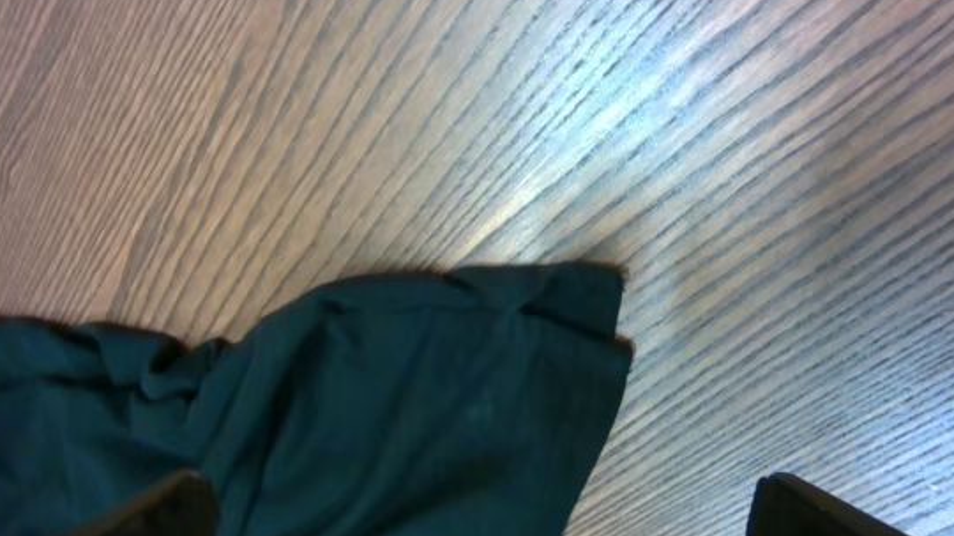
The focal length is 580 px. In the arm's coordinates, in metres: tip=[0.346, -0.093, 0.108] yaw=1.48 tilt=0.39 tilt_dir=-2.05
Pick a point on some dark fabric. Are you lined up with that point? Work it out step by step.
Dark fabric: pixel (391, 428)
Going straight down, the gripper lands at: (601, 304)
Gap right in the image ≈ -0.080 m
Gap up in the image ≈ -0.059 m
Image right, in the arm's axes = (cos(yaw), sin(yaw)) = (cos(1.48), sin(1.48)) = (0.091, 0.996)
Image up, in the arm's axes = (-sin(yaw), cos(yaw)) = (-0.996, 0.091)
Move = gap right × image right + gap up × image up = -0.080 × (0.091, 0.996) + (-0.059) × (-0.996, 0.091) = (0.051, -0.085) m
Target = tip + move = (0.346, -0.093) + (0.051, -0.085) = (0.397, -0.178) m
Length of the move = √(0.051² + (-0.085)²) = 0.099 m
Lined up (within 0.02 m)? 0.099 ≥ 0.02, so no
